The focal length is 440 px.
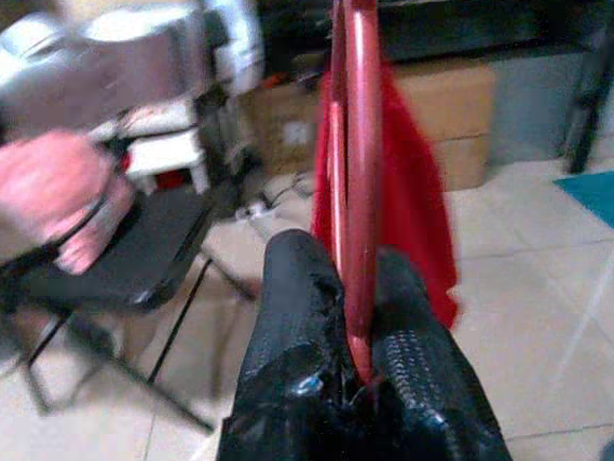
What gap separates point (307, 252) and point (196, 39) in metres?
0.25

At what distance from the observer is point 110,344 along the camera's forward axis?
3.538 ft

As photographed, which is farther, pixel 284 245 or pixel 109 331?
pixel 109 331

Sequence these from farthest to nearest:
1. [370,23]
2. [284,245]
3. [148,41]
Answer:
[148,41]
[284,245]
[370,23]

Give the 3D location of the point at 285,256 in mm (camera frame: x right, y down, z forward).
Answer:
(-4, 5, 80)

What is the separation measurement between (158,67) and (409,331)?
26.4cm

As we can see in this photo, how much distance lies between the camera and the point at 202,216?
3.083ft

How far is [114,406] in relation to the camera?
1.03 meters

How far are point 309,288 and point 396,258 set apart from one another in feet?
0.07

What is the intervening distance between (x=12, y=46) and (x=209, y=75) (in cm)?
11.3

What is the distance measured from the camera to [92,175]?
2.765 ft

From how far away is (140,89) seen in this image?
278mm

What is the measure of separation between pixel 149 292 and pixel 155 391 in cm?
23.5

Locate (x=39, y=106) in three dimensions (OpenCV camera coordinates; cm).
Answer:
(-15.8, -7.3, 25.4)

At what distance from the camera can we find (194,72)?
0.29m

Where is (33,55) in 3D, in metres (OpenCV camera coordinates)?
(-0.154, -0.099, 0.243)

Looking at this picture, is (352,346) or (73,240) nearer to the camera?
(352,346)

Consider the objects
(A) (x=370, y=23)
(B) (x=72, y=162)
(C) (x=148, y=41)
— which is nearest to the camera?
(A) (x=370, y=23)

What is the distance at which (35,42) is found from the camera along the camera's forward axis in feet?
0.80

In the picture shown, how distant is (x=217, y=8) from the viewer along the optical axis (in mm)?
291

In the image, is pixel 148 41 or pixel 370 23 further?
pixel 148 41

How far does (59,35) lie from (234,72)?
4.28 inches

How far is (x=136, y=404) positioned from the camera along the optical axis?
102.4cm
